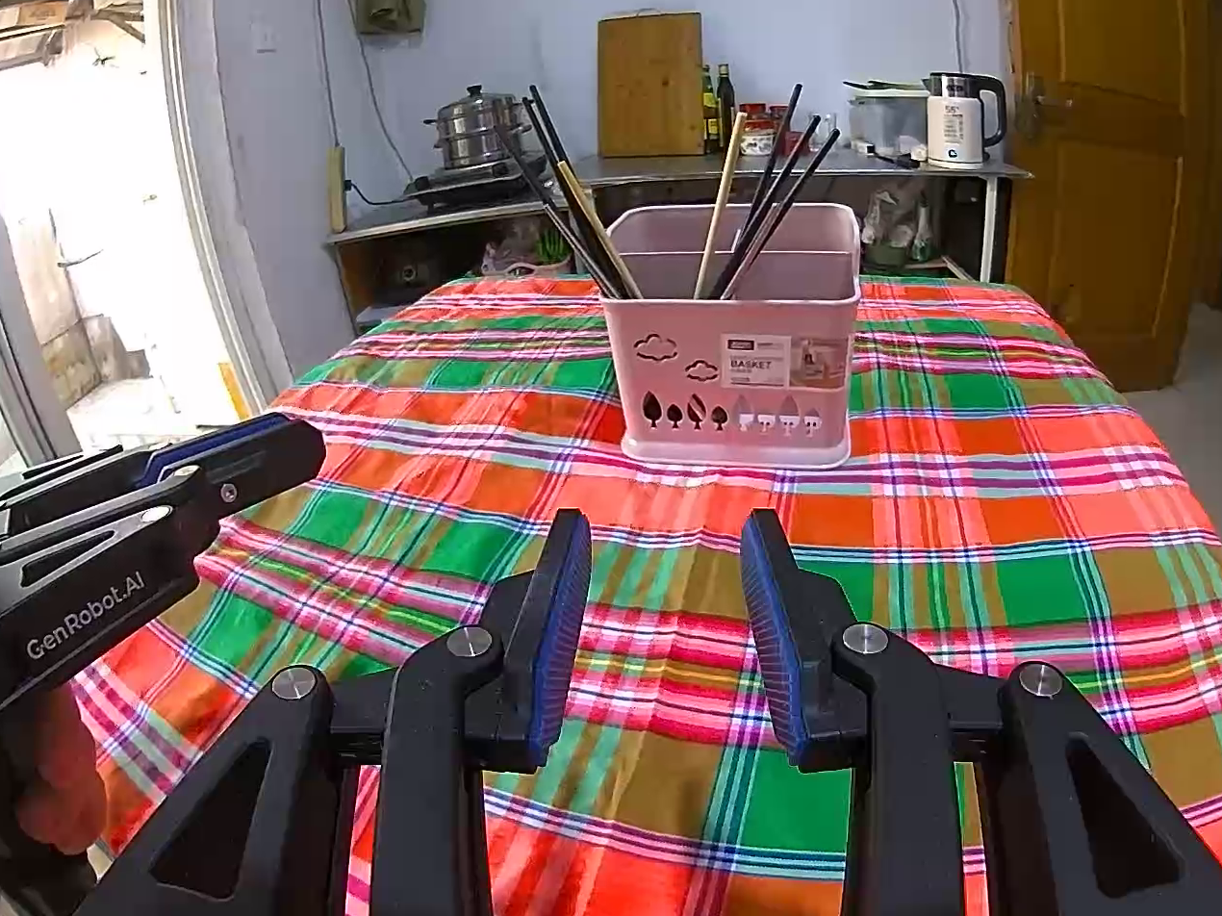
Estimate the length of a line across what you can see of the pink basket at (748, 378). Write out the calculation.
Real size: about 13.8 cm
Edge pixels: (609, 335), (852, 335)
Apparent size = 852 - 609 = 243 px
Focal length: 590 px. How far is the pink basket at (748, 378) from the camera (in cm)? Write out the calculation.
Distance = focal length * real size / apparent size = 590 * 13.8 / 243 = 33.5 cm
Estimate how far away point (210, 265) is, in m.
1.11
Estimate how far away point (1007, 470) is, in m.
0.32
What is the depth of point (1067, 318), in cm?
148.0
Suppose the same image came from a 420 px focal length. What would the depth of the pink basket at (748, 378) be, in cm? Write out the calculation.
Distance = focal length * real size / apparent size = 420 * 13.8 / 243 = 23.9 cm
